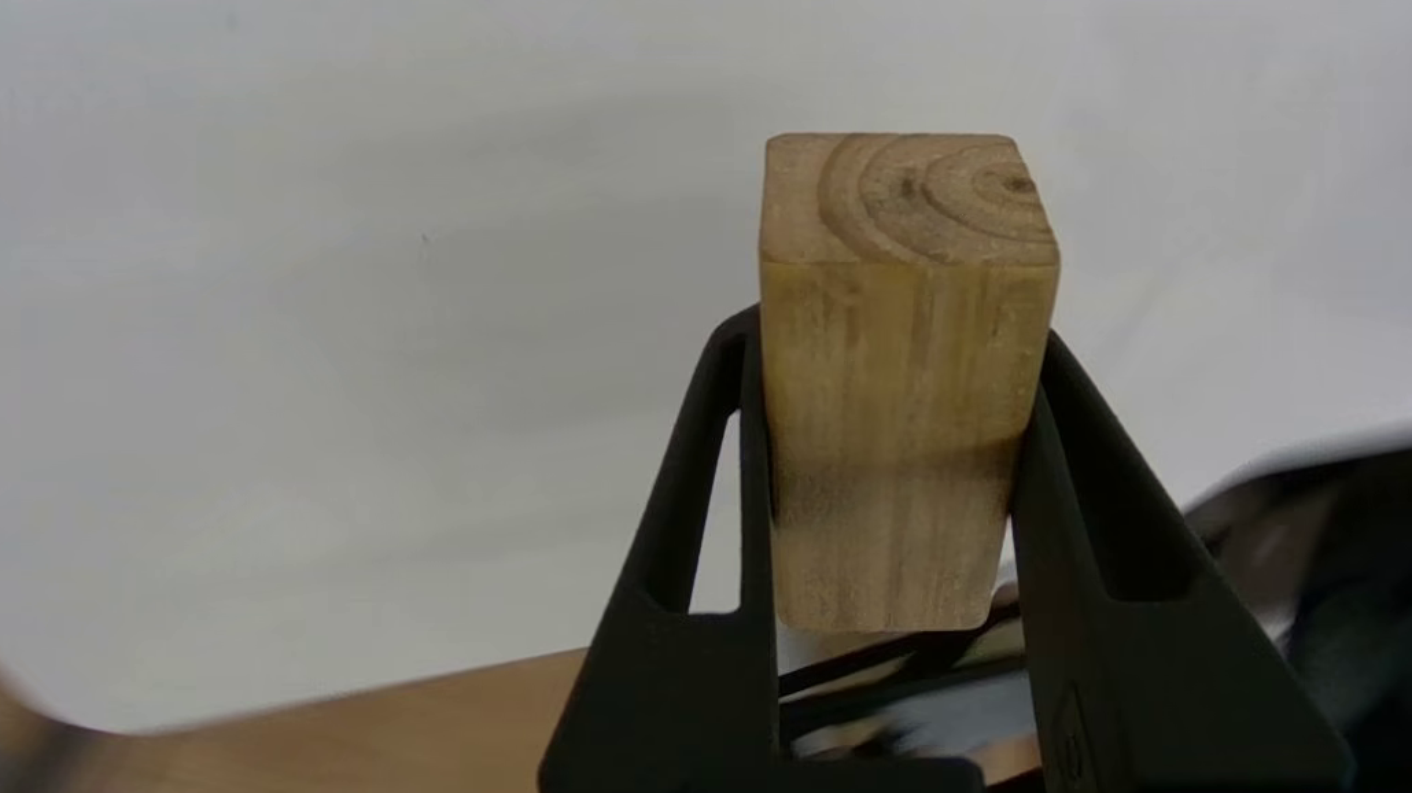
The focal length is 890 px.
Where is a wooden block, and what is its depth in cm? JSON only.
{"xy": [911, 259], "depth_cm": 8.5}
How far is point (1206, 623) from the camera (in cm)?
7.2
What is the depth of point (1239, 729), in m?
0.064
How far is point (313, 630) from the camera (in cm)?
30.0
